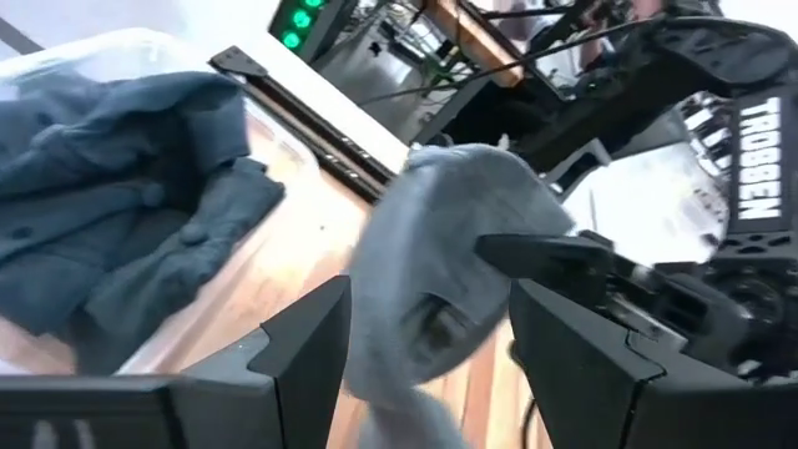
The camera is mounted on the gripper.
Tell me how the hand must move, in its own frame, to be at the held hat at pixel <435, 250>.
0.9 cm to the right, 3.8 cm down and 12.3 cm forward
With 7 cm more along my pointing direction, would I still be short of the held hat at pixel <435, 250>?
yes
